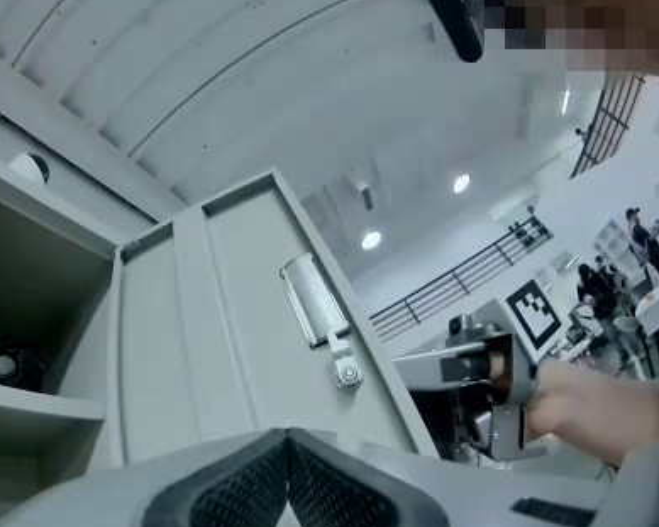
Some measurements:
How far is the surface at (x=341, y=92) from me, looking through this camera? 132.2 cm
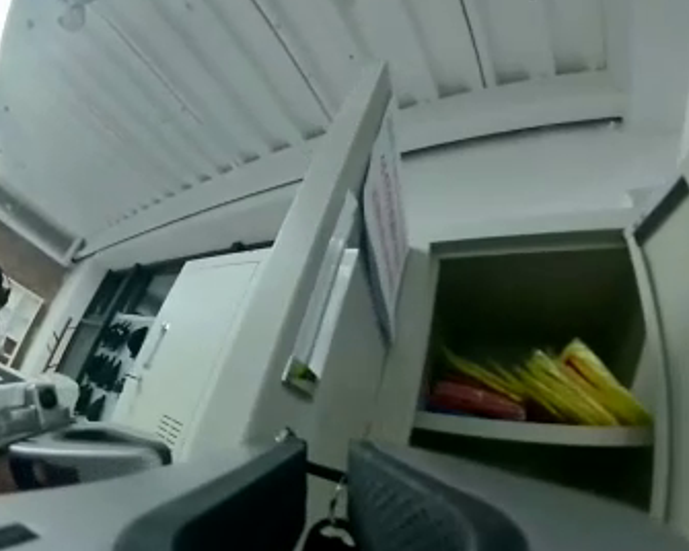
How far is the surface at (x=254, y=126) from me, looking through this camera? 160.1 cm
